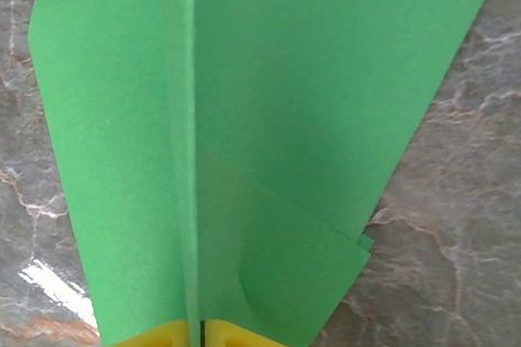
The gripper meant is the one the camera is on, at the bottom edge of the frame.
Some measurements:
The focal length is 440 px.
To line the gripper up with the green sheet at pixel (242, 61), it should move 0.9 cm right and 5.2 cm up.
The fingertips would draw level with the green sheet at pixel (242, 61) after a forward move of 3.1 cm.
